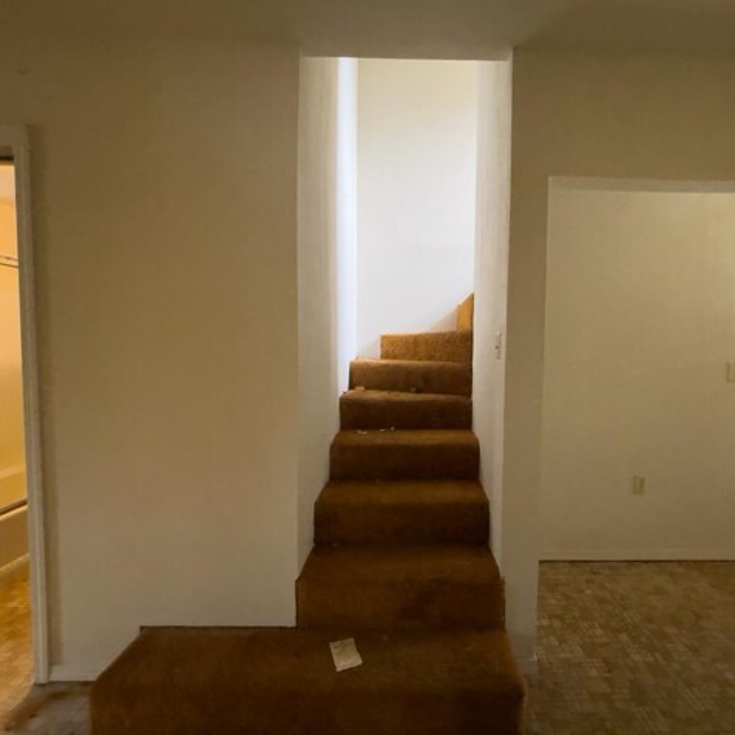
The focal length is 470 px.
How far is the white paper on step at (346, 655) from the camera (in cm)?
156.6
